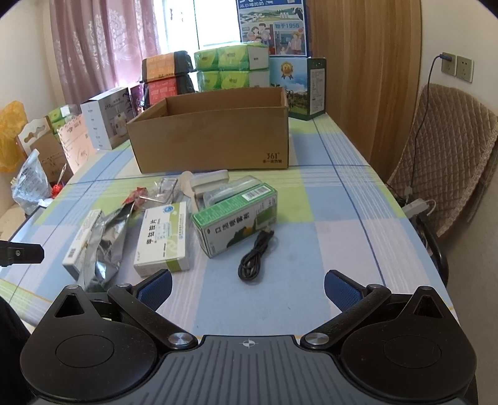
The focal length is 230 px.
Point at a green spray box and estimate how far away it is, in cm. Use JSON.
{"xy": [244, 214], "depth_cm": 29.7}
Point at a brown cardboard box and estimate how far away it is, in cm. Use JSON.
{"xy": [237, 128], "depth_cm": 41.0}
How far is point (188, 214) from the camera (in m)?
0.377
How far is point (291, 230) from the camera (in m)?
0.330
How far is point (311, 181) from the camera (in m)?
0.425
